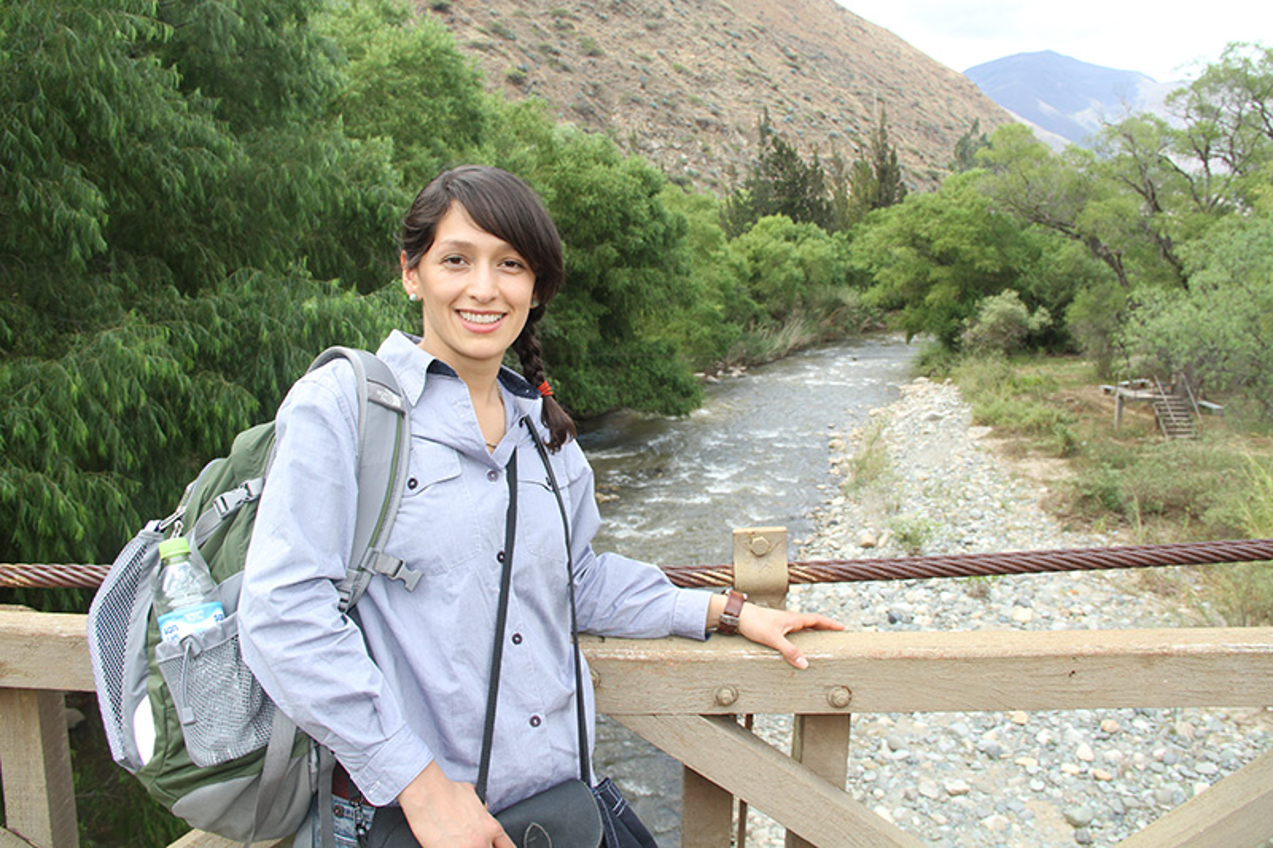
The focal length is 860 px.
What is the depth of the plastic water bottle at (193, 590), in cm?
114.6
